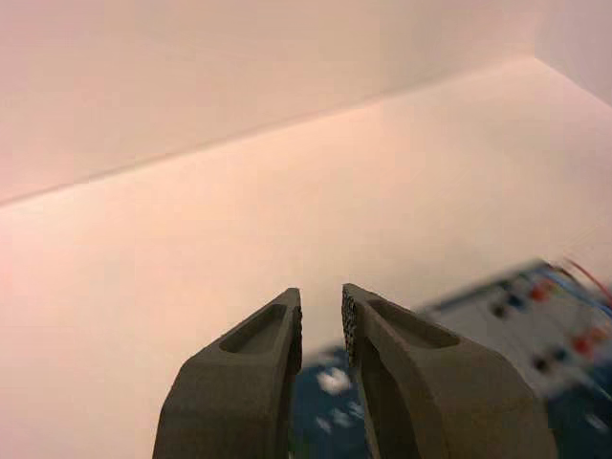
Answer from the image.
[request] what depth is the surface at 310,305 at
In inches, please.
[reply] 19.5 in
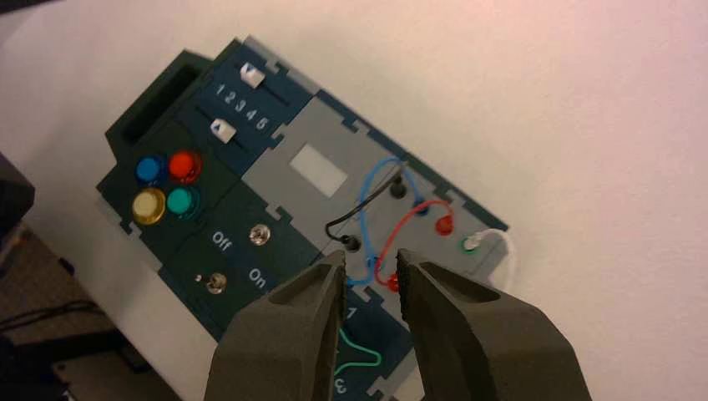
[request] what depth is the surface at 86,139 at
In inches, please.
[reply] 18.1 in
